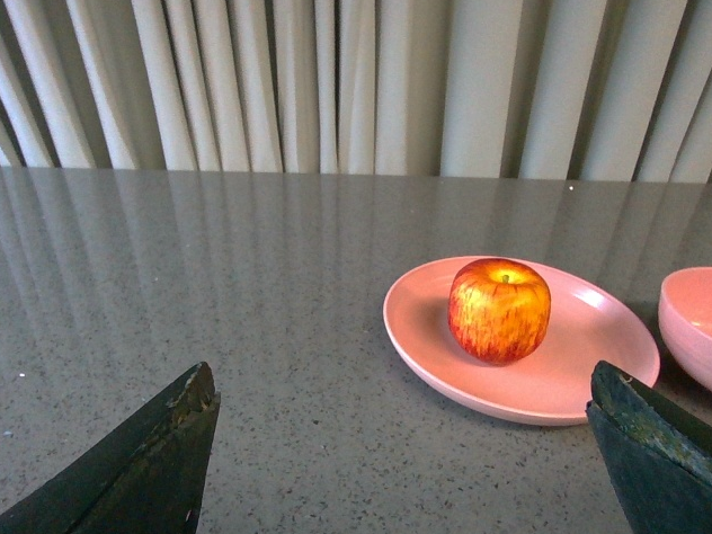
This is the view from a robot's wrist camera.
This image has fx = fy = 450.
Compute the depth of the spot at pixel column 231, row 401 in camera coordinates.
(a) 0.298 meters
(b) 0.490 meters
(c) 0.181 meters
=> (a) 0.298 meters
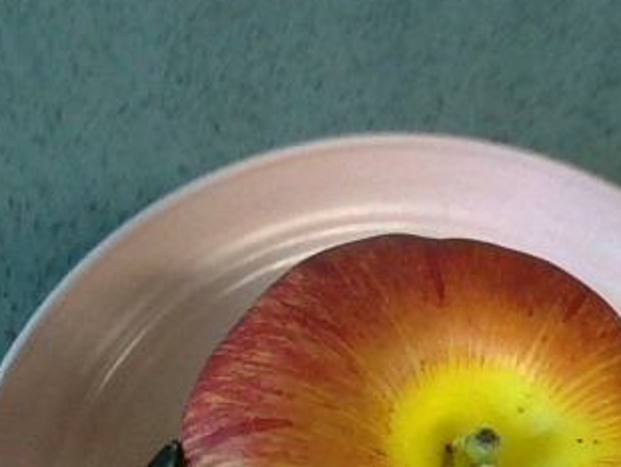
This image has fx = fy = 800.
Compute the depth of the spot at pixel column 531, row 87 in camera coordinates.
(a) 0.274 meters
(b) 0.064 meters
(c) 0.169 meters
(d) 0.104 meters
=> (a) 0.274 meters
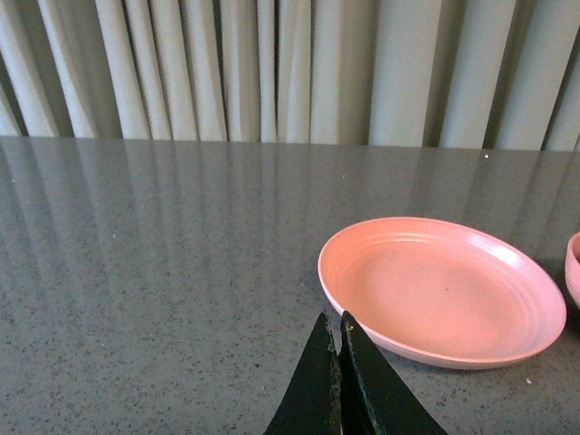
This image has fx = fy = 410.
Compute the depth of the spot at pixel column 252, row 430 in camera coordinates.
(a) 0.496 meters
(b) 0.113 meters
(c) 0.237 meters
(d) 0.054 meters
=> (c) 0.237 meters
